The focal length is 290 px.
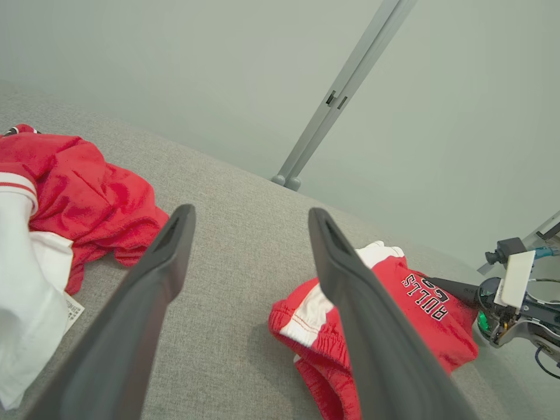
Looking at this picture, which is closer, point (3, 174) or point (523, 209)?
point (3, 174)

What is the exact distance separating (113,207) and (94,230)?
2.5 cm

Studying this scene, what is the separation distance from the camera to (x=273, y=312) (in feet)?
0.676

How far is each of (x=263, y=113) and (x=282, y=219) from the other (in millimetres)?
378

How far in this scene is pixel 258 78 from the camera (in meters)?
0.610

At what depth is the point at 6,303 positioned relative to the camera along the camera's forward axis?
10.9cm

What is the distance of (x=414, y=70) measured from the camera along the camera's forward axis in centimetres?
67.1

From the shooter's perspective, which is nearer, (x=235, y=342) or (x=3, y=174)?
(x=3, y=174)

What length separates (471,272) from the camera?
0.637 metres

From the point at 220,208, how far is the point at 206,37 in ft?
1.369

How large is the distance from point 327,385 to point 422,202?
0.850m

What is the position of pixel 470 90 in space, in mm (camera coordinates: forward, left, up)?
(722, -458, 289)

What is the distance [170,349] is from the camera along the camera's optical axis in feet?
0.614

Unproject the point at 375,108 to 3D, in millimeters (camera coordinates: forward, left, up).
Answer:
(716, -232, 247)

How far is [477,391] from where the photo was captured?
329 mm

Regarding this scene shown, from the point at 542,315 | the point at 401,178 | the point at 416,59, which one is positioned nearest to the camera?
the point at 542,315

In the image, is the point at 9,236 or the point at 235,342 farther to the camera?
the point at 235,342

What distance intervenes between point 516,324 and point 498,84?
638mm

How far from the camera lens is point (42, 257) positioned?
0.149m

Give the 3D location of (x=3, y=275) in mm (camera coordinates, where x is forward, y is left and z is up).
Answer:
(113, 127, -31)

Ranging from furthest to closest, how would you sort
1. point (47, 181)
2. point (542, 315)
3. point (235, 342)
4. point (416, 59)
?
point (416, 59) → point (542, 315) → point (235, 342) → point (47, 181)

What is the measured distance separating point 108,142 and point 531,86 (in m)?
0.949

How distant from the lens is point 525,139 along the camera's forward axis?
835mm
